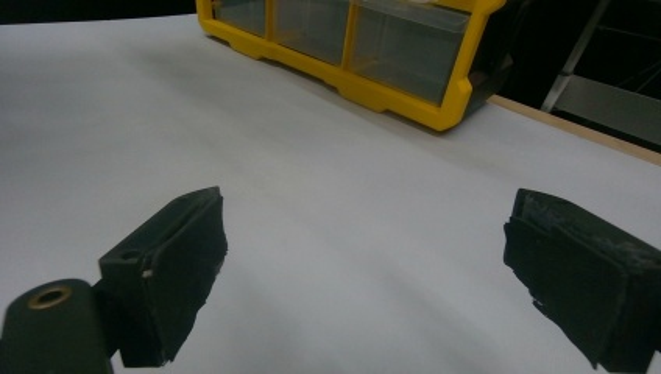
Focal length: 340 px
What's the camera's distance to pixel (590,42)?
127 centimetres
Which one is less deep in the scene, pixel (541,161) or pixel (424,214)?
pixel (424,214)
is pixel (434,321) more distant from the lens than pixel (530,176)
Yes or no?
no
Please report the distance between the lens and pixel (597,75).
131 centimetres
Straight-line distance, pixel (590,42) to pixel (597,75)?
13 centimetres
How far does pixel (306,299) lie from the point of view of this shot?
17 centimetres
